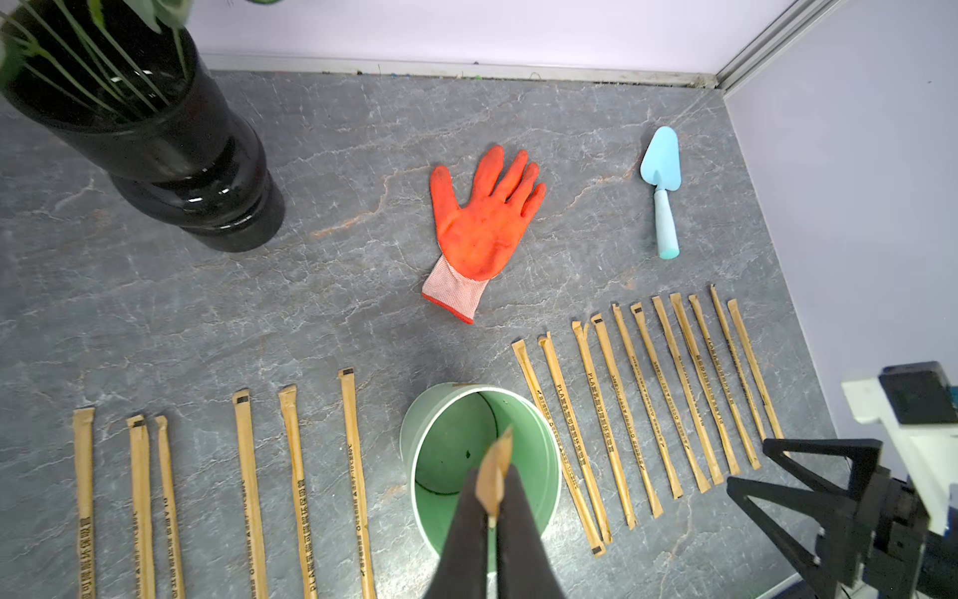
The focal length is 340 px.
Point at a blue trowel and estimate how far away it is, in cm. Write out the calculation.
Pixel: (660, 171)
Edges: (656, 130), (667, 259)
Size in the image = √((667 − 656)² + (259 − 130)²) = 129 px
Real size ≈ 19.5 cm
Distance from the camera = focal length × real size / size in the image = 340 × 19.5 / 129 = 51.4 cm
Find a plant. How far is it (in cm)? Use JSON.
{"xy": [85, 61], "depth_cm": 19.3}
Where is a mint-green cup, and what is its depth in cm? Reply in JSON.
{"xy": [454, 421], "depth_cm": 35.9}
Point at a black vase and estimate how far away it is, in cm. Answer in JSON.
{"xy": [184, 160], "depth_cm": 21.9}
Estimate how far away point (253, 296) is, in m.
0.34
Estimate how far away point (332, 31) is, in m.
0.40
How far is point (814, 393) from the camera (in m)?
0.52
